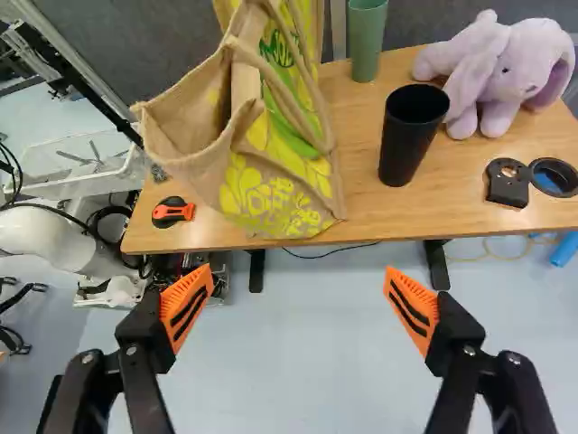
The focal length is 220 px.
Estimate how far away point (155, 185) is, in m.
0.579
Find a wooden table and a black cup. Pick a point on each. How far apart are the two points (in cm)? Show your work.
Wooden table: at (379, 212), depth ≈ 42.8 cm
Black cup: at (411, 136), depth ≈ 31.7 cm
Difference in the image plane ≈ 10.7 cm
Depth difference = 42.8 - 31.7 = 11.1 cm
Distance = sqrt(difference in the image plane^2 + depth difference^2) = sqrt(10.7^2 + 11.1^2) = 15.4 cm
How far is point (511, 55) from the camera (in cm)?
33.4
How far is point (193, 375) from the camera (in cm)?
93.6
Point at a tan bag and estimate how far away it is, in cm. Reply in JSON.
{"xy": [280, 176], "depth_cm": 30.8}
